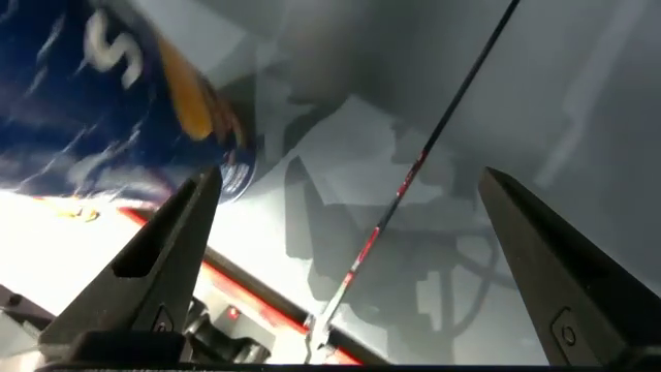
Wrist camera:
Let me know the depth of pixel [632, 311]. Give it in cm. 6.9
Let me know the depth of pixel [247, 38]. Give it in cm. 21.1
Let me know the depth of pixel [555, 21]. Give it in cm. 20.7
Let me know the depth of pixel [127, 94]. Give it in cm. 8.3
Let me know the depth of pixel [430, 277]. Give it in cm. 18.5
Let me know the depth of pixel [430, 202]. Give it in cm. 19.2
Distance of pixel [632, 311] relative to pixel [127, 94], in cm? 12.3
